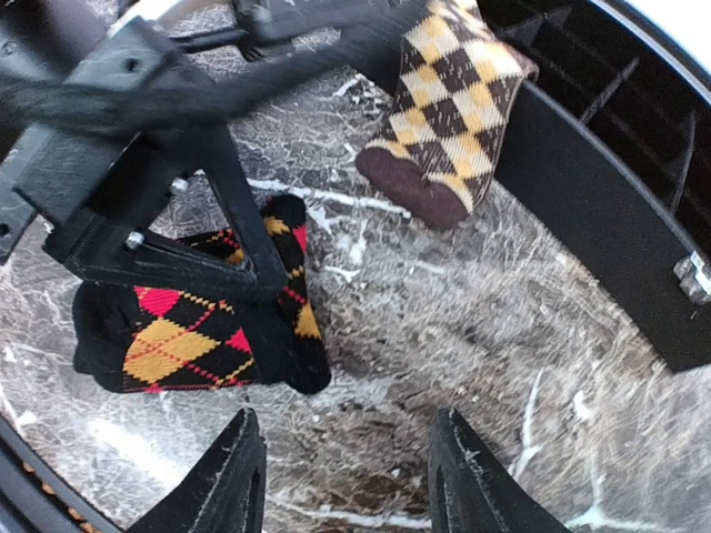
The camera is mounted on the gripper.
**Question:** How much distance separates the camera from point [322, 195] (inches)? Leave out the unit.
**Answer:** 8.7

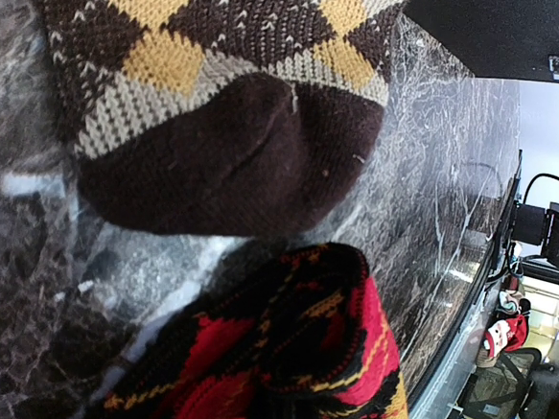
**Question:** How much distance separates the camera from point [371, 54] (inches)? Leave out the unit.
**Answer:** 3.0

